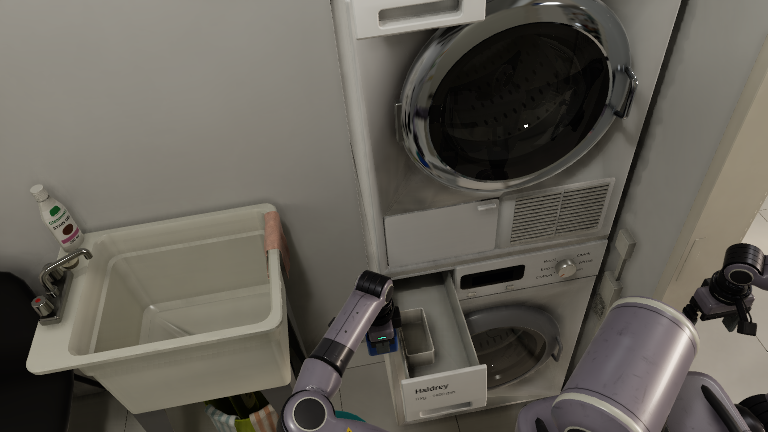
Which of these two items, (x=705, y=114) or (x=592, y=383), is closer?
(x=592, y=383)

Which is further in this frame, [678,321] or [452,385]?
[452,385]

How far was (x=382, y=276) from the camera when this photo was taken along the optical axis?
109.9 centimetres

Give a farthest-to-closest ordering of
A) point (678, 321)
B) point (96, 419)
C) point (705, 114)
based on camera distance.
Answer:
point (96, 419)
point (705, 114)
point (678, 321)

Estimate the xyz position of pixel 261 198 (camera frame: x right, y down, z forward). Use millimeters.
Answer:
(-356, -51, 1677)

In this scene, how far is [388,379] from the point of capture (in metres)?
2.16

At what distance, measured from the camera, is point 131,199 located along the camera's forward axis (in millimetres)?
1598

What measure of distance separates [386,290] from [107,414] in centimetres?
161.4

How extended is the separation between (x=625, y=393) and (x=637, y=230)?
73.5cm

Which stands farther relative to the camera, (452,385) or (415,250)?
(415,250)

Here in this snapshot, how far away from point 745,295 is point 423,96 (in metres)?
0.71

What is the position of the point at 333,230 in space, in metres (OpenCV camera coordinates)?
(-0.159, 0.046, 1.821)

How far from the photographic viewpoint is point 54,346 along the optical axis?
1383 mm

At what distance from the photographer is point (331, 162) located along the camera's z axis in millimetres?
1627

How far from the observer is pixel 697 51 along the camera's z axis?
3.463 feet

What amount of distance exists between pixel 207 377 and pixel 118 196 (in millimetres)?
550

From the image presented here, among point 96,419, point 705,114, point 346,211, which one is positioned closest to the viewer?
point 705,114

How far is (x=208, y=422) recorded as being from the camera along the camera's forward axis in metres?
2.11

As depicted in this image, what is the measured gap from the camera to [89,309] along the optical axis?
4.943ft

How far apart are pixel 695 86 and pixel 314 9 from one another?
80.7 centimetres

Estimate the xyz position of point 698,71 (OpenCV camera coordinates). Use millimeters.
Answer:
(579, -266, 1062)

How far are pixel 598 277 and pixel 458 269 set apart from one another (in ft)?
1.55

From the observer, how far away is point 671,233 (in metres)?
1.24
